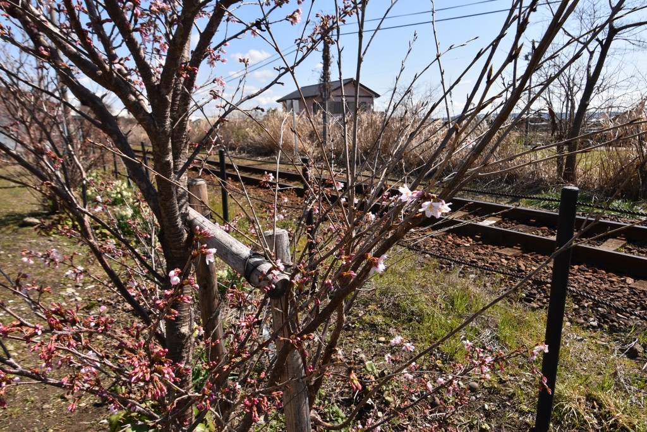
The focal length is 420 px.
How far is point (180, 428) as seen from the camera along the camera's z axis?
5.99 ft

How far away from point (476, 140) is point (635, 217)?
608 centimetres

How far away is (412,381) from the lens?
2412 mm

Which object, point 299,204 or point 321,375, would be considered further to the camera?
point 299,204

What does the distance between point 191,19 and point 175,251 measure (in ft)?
3.44

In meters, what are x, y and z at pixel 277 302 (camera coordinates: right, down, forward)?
(-0.18, 0.33, 1.59)

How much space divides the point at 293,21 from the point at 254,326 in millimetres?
1694

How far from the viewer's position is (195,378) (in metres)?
2.68

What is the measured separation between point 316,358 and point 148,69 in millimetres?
1464

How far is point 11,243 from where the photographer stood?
220 inches

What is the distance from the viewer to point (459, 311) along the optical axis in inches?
132

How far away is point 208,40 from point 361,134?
10113 millimetres

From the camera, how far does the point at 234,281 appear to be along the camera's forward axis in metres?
3.21

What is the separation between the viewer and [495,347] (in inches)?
115

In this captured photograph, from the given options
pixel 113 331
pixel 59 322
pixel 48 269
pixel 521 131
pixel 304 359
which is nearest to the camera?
pixel 59 322

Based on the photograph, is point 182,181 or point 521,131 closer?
point 182,181

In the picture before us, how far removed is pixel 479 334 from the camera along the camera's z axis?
3.11 m

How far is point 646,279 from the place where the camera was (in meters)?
4.15

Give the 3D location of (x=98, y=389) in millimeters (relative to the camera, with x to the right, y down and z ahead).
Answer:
(-889, 686, 1650)

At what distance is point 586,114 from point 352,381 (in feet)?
33.2

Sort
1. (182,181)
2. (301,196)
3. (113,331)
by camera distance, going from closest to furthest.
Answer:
(182,181)
(113,331)
(301,196)

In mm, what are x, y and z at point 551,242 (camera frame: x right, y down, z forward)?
(2646, 312, 4844)

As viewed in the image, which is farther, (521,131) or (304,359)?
(521,131)
